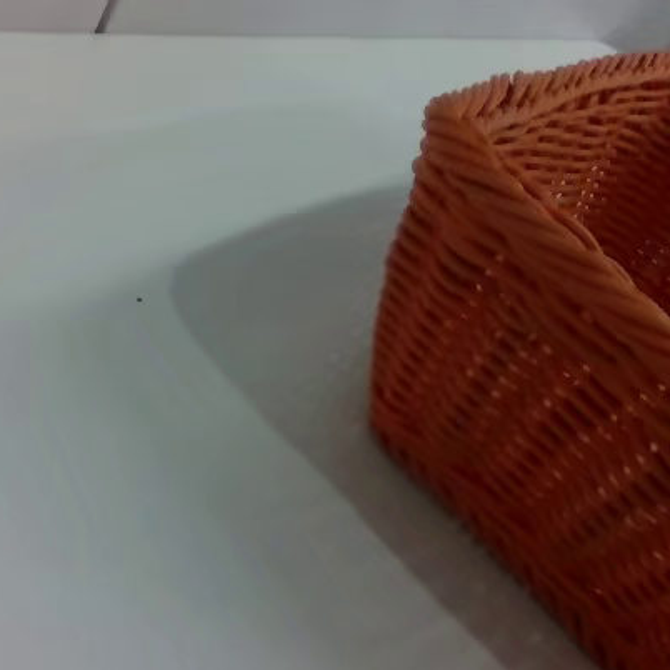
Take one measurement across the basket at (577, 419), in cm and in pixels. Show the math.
Physical span ≈ 18.0 cm
Opposite edges: (573, 65), (573, 637)
Span in the image = 637 − 65 = 572 px
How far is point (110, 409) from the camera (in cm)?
25.5
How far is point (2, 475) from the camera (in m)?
0.224
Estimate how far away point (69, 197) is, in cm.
30.7
